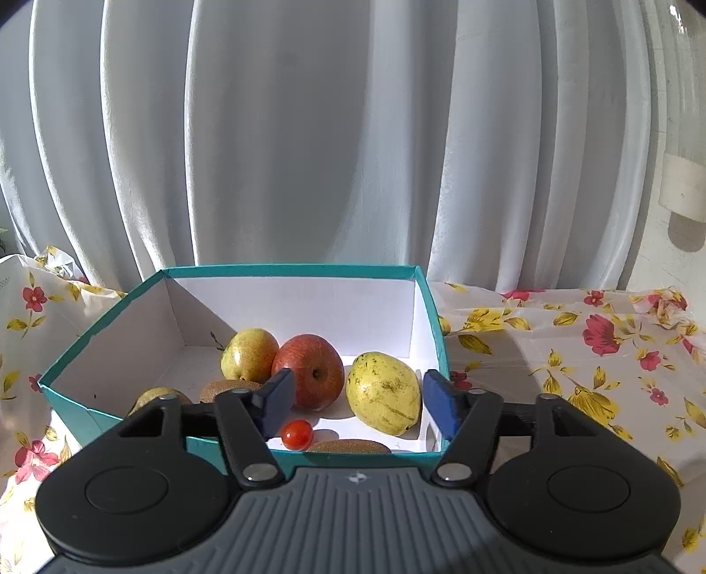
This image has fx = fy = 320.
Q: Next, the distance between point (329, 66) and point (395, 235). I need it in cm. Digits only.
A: 25.1
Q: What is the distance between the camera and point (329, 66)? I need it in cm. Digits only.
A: 33.7
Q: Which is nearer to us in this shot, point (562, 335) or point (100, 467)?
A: point (100, 467)
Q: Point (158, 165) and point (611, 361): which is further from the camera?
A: point (158, 165)
